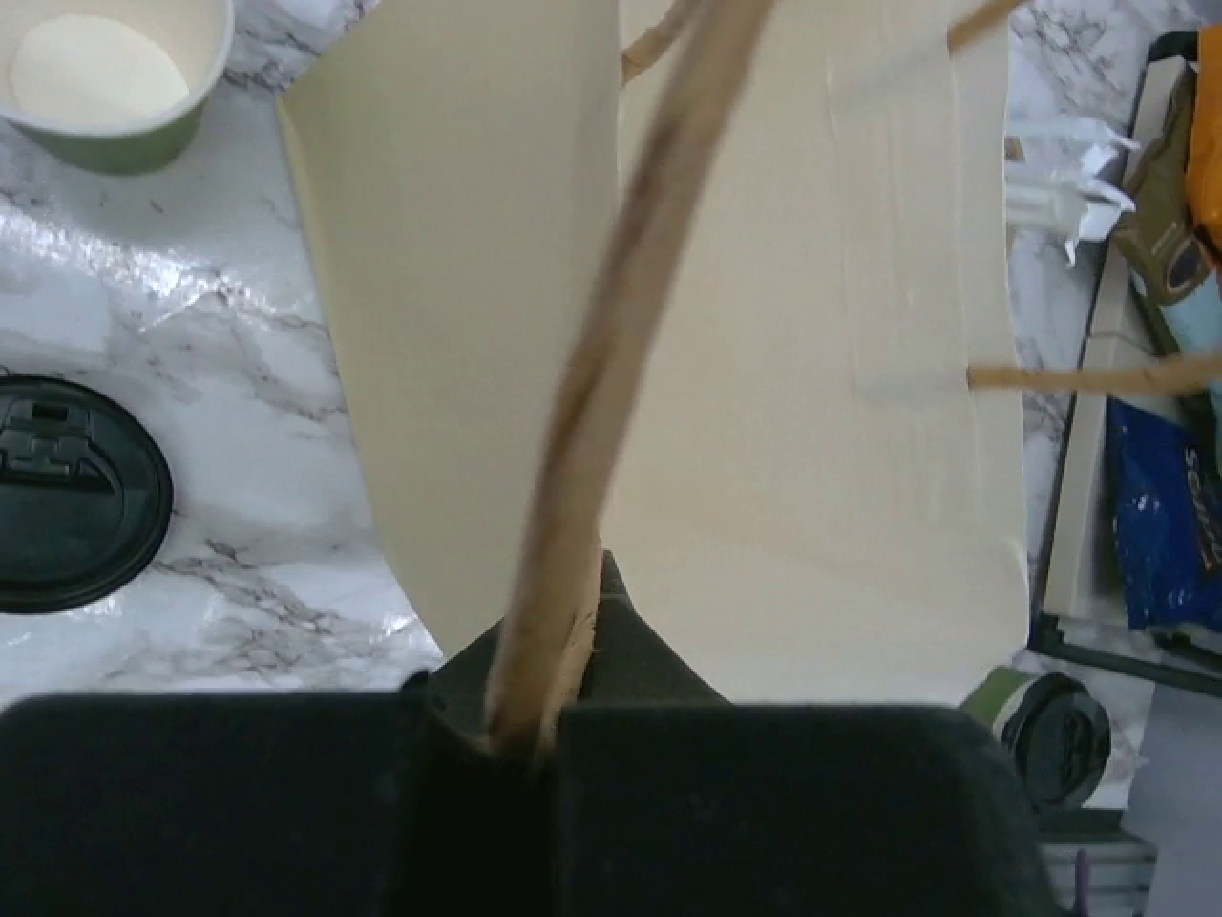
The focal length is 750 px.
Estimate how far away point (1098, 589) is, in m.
0.601
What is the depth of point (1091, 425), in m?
0.597
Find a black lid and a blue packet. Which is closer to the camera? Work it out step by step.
Black lid: at (86, 488), depth ~ 30.1 cm
Blue packet: at (1165, 478), depth ~ 58.5 cm
Comparison: 30.1 < 58.5
Closer to the camera: black lid
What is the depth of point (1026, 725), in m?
0.444
